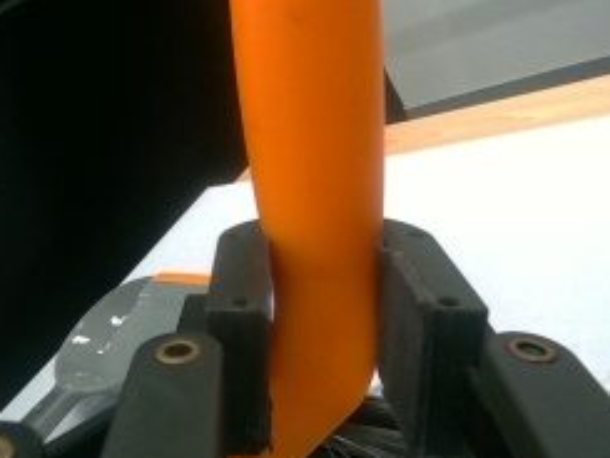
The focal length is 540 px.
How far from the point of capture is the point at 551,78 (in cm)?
165.5

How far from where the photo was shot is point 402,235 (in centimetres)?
10.4

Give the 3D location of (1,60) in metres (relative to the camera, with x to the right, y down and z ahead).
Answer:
(-0.517, -0.286, 0.888)

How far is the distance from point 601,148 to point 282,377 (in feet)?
1.06

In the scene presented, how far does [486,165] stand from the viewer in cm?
40.0

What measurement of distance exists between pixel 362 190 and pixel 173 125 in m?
1.09

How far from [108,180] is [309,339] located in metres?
1.00

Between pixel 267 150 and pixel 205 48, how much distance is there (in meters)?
1.18

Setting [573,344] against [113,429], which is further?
[573,344]

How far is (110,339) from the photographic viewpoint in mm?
485

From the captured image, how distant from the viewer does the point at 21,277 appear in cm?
89.3

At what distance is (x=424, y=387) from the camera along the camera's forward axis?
3.09 inches

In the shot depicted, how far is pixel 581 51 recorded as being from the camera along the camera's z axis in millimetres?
1585

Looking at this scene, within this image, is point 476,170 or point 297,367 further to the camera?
point 476,170

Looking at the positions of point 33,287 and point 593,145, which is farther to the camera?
point 33,287

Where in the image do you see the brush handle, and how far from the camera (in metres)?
(317, 275), 0.095 metres

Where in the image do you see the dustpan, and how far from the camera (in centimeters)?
(120, 337), 48.2 centimeters

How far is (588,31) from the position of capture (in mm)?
1541

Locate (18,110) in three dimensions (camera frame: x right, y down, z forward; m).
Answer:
(-0.495, -0.205, 0.904)
